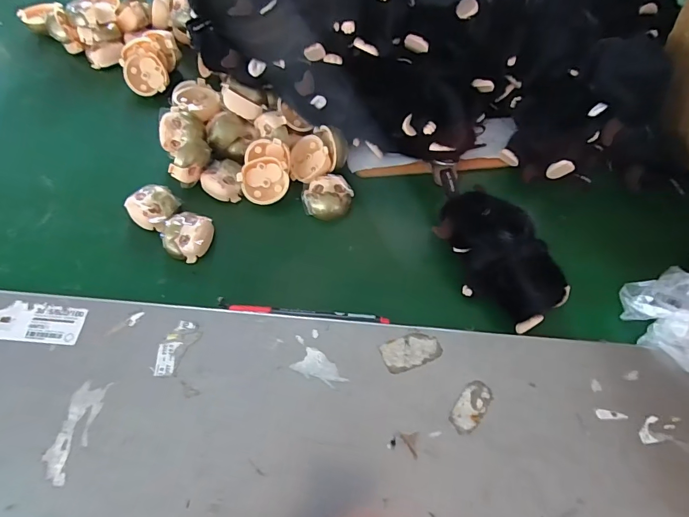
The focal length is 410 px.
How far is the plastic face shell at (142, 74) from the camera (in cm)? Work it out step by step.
Opposite edges: (135, 52), (161, 93)
Actual size ≈ 5.7 cm
Apparent size = √((161 - 135)² + (93 - 52)²) = 49 px
Depth = focal length · actual size / apparent size = 410 · 5.7 / 49 = 47.7 cm
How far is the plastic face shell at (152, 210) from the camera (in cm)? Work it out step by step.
Opposite edges: (167, 187), (136, 224)
Actual size ≈ 4.9 cm
Apparent size = √((167 - 136)² + (224 - 187)²) = 48 px
Depth = focal length · actual size / apparent size = 410 · 4.9 / 48 = 41.9 cm
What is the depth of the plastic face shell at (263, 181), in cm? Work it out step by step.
Opposite edges: (237, 180), (290, 180)
Actual size ≈ 5.5 cm
Apparent size = 290 - 237 = 53 px
Depth = focal length · actual size / apparent size = 410 · 5.5 / 53 = 42.5 cm
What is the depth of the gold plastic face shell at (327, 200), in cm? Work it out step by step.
Opposite edges: (301, 195), (354, 195)
Actual size ≈ 5.6 cm
Apparent size = 354 - 301 = 53 px
Depth = focal length · actual size / apparent size = 410 · 5.6 / 53 = 43.3 cm
